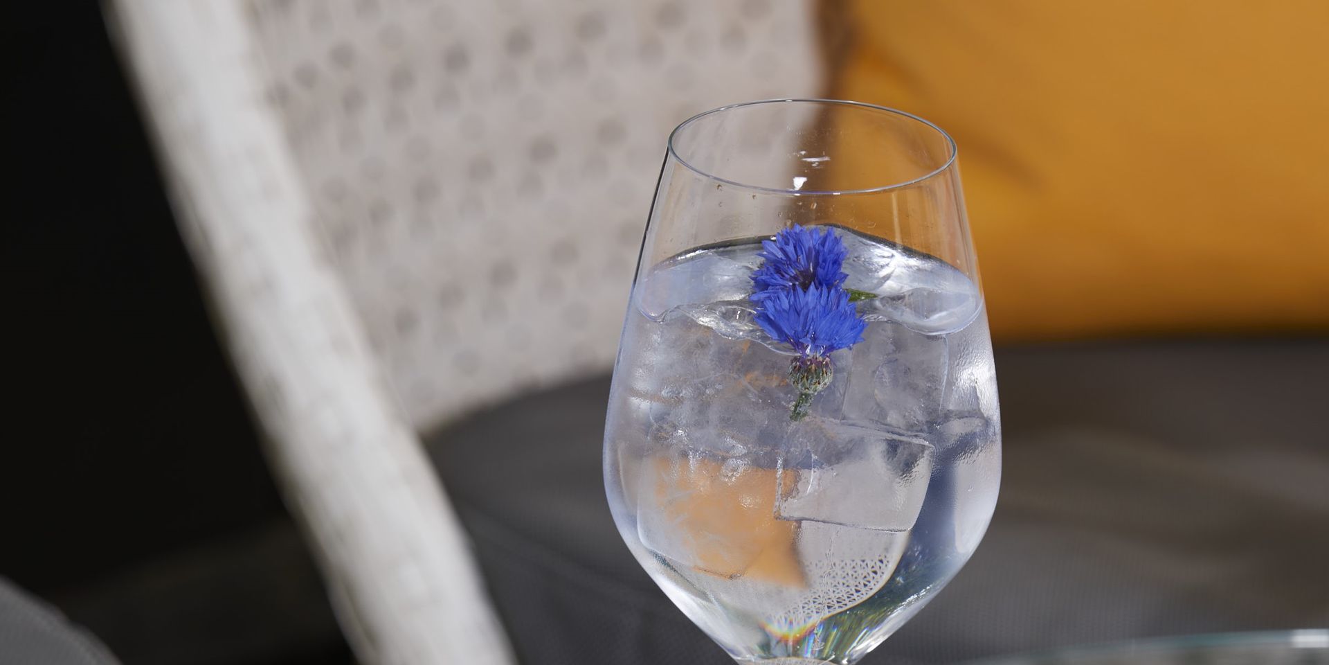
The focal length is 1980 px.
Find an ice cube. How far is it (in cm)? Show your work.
Pixel: (853, 476)
Edges: (779, 475), (929, 479)
Span in pixels = √((929 - 779)² + (479 - 475)²) = 150 px
Physical span ≈ 3.4 cm
Distance from the camera = focal length · physical span / span in pixels = 1980 · 3.4 / 150 = 44.9 cm
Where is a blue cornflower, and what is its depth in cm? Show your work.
Pixel: (806, 305)
Edges: (797, 226), (807, 413)
Span in pixels = √((807 - 797)² + (413 - 226)²) = 187 px
Physical span ≈ 4.1 cm
Distance from the camera = focal length · physical span / span in pixels = 1980 · 4.1 / 187 = 43.4 cm
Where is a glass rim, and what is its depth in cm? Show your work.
Pixel: (827, 102)
Edges: (670, 143), (957, 150)
Span in pixels = √((957 - 670)² + (150 - 143)²) = 287 px
Physical span ≈ 7.0 cm
Distance from the camera = focal length · physical span / span in pixels = 1980 · 7.0 / 287 = 48.3 cm
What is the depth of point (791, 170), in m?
0.523
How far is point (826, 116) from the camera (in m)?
0.509
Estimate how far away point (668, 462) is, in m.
0.462
